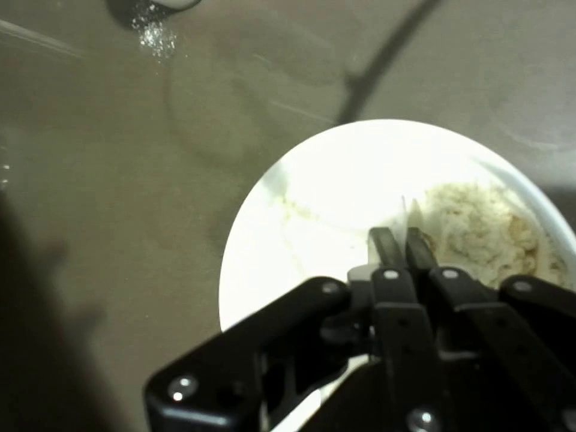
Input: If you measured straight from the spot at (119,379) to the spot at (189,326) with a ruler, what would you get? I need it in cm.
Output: It's about 10.4 cm.
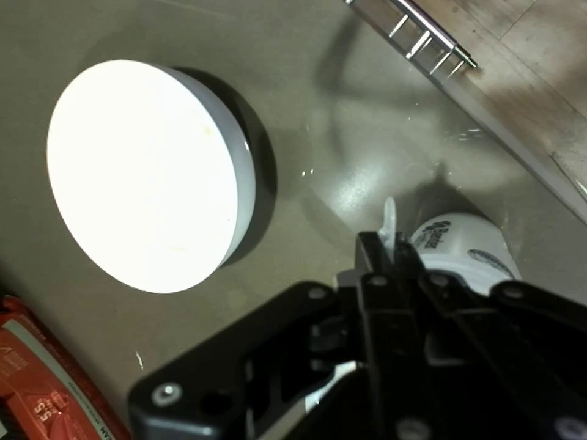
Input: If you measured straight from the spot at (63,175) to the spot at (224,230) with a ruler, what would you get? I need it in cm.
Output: It's about 14.1 cm.
